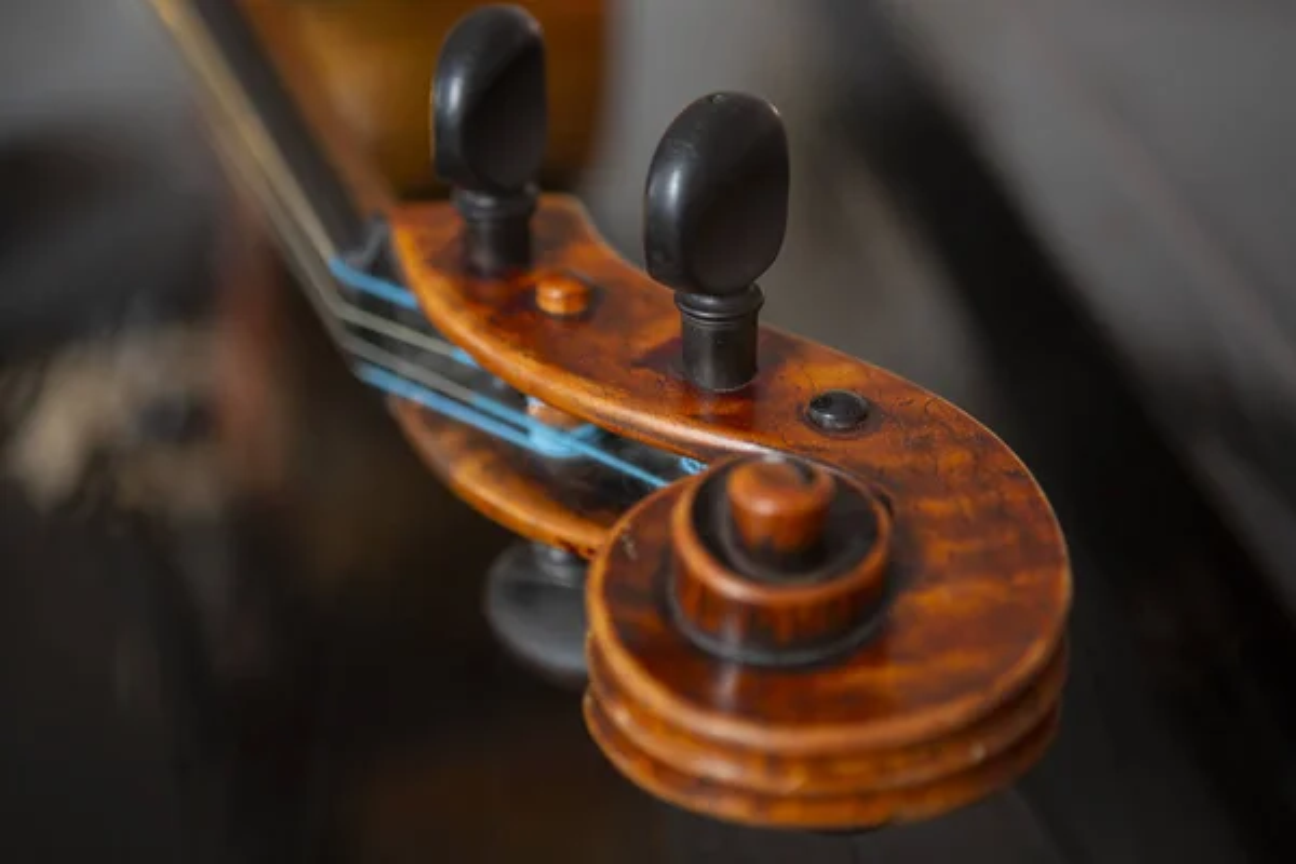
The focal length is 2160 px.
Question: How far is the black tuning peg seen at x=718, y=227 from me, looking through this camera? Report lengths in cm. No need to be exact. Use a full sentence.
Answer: The z-distance from the camera to the black tuning peg seen at x=718, y=227 is 28 cm.

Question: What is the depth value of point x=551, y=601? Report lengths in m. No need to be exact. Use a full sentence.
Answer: Looking through the camera, point x=551, y=601 is about 0.35 m away.

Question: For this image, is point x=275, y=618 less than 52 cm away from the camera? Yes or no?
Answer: yes

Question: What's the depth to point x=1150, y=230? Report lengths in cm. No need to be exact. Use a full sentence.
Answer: In this image, the depth of point x=1150, y=230 is roughly 37 cm.

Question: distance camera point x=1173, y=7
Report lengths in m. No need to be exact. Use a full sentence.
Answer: Point x=1173, y=7 lies at roughly 0.38 m from the camera.

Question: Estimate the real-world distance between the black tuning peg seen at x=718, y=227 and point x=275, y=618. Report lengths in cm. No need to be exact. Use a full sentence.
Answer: As the crow flies, the black tuning peg seen at x=718, y=227 to point x=275, y=618 is 14 cm.

